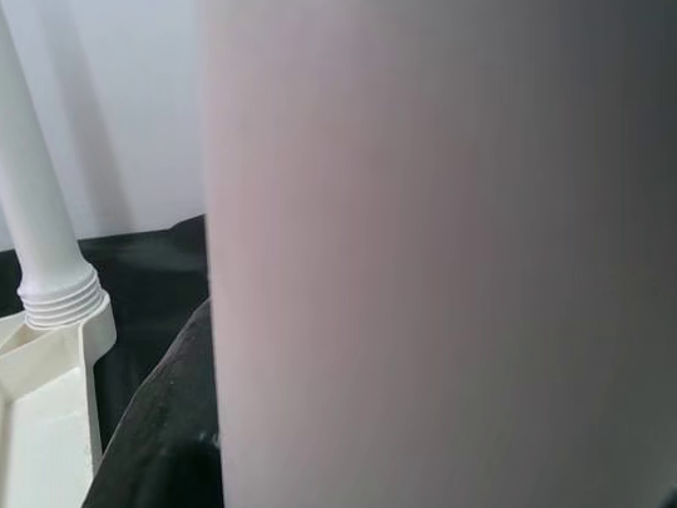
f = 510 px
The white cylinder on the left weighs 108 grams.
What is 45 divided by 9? 5
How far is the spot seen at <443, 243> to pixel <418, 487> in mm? 32 mm.
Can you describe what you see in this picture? A large, blurry, pale surface fills most of the view up close, with part of a piece of furniture or similar item and some dark material visible on the left.
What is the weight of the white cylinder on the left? 108 grams
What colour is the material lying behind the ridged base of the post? It is black.
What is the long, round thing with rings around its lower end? A white cylindrical leg
